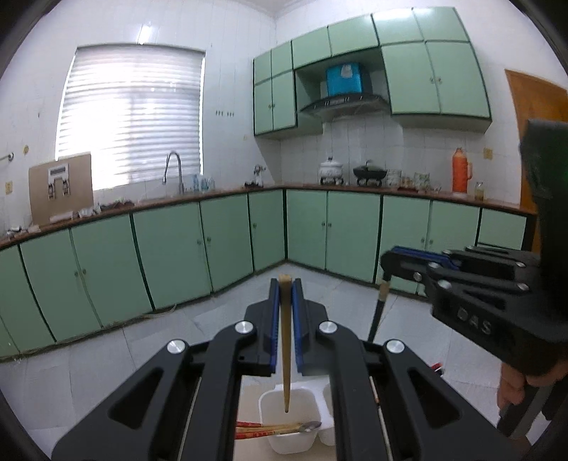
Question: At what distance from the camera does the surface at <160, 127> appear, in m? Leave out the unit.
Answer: 1.5

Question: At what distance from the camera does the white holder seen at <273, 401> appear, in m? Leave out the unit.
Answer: 0.2

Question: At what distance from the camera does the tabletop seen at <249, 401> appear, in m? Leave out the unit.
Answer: 0.3

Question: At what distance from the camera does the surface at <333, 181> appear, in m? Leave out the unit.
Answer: 1.9

